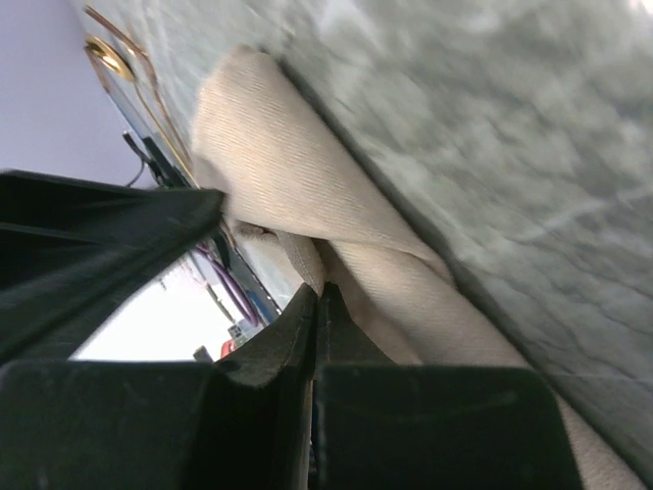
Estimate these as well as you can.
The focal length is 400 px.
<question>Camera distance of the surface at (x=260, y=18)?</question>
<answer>I'd estimate 12.5 cm.</answer>
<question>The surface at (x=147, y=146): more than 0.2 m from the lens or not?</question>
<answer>yes</answer>
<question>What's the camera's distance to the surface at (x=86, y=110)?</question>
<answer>63.0 cm, roughly.</answer>
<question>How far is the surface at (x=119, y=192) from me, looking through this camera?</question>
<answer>Maybe 14.0 cm.</answer>
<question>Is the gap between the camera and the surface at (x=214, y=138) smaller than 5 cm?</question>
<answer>no</answer>
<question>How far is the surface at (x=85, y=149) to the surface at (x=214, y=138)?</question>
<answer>About 67.5 cm, straight-line.</answer>
